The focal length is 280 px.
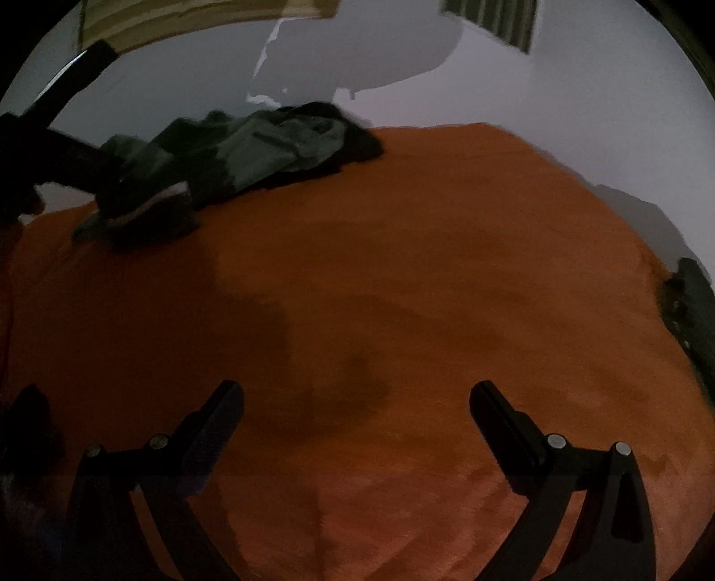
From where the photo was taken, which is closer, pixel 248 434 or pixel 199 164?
pixel 248 434

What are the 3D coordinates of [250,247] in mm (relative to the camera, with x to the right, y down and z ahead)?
(-132, -64, 316)

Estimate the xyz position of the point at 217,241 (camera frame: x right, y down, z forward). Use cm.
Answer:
(-18.4, -7.7, 32.3)

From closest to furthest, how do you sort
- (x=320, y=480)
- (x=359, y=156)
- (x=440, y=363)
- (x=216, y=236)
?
(x=320, y=480), (x=440, y=363), (x=216, y=236), (x=359, y=156)

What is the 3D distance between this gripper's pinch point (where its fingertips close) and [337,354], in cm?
10.2

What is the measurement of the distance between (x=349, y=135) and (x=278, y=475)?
64.1cm

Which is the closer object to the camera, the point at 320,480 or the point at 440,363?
the point at 320,480

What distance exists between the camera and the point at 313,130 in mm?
525

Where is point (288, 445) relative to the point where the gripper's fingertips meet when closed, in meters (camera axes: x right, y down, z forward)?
(-0.052, 0.072, 0.050)

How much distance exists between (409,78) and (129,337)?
939mm

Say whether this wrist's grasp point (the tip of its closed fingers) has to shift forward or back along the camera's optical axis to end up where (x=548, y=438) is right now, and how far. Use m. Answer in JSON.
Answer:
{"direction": "back", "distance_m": 0.063}

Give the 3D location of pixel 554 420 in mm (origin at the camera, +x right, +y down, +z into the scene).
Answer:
(187, 115, 194)

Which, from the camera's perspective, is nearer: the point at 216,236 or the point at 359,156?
the point at 216,236

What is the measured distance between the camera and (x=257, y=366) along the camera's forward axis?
0.218 meters

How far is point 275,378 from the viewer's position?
0.212 m

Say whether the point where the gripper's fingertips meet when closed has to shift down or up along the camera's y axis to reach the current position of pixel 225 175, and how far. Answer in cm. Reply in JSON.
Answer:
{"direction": "up", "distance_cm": 23.5}

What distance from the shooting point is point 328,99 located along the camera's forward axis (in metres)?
0.613

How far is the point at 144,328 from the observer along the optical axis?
22.7 cm

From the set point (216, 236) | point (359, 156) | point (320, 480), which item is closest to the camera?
point (320, 480)

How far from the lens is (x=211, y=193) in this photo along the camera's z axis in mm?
366

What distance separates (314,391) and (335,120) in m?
0.594

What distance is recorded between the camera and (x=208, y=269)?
290 millimetres

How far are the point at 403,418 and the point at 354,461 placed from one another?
0.167 ft

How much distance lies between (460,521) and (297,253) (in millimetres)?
310

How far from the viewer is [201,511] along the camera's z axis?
133mm

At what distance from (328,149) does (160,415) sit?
0.520m

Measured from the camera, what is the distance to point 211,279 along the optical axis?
0.281 m
